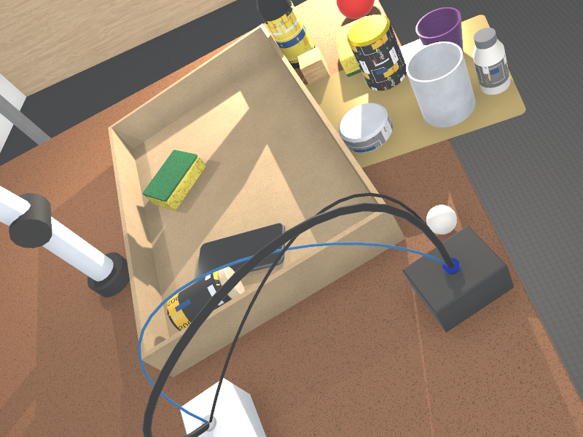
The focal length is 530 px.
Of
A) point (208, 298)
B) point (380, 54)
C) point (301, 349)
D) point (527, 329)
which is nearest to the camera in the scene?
point (527, 329)

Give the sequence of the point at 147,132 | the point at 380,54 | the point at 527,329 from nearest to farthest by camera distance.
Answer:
the point at 527,329
the point at 380,54
the point at 147,132

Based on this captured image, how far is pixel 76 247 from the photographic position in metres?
0.881

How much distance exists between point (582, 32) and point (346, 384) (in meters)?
1.895

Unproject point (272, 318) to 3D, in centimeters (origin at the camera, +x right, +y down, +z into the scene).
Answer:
(-2.8, 14.6, 77.5)

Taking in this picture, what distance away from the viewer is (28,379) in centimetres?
93.3

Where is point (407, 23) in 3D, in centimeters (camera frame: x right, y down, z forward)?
(53.9, -90.9, 248.1)

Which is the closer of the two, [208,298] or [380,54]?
[208,298]

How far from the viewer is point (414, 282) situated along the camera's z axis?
63.9 cm

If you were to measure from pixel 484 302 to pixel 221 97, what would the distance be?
2.419ft

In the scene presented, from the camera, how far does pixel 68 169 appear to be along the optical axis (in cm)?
128.3

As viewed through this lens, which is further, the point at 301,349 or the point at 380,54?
the point at 380,54

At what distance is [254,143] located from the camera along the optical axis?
1015 mm

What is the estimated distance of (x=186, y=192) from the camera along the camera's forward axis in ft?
3.331

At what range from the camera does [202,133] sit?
111.0 cm

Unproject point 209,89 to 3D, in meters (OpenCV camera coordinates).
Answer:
(-0.179, -0.281, 1.161)

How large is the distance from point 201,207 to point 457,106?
1.561 ft

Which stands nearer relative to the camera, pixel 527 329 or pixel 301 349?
pixel 527 329

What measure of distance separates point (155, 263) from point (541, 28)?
186.8 centimetres

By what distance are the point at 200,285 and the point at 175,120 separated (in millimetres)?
524

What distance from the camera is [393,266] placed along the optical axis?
73.3 centimetres

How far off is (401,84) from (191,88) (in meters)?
0.463

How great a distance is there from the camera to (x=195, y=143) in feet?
3.612
